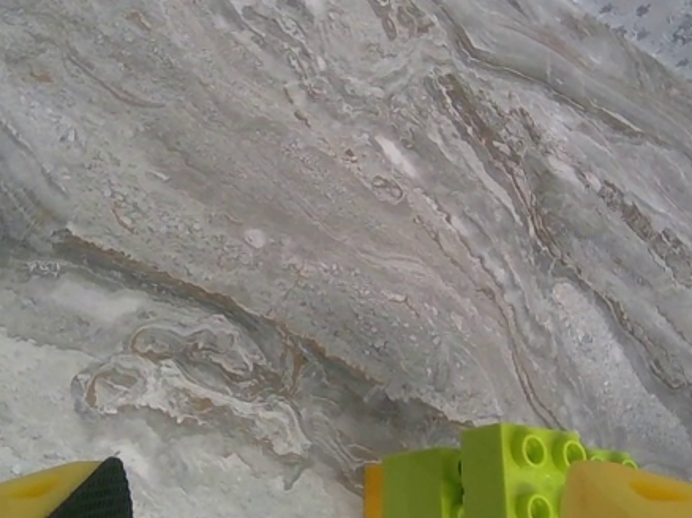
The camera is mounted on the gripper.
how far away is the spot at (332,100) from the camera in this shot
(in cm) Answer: I'd estimate 36.2 cm.
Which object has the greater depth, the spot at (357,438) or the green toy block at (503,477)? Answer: It would be the spot at (357,438).
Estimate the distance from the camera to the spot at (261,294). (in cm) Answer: 29.4 cm or so.
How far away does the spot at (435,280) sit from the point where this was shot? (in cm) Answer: About 35.4 cm from the camera.
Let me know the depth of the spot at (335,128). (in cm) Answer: That's 35.6 cm.
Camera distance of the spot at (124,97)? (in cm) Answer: Approximately 29.2 cm.
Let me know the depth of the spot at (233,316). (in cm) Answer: Its depth is about 28.2 cm.
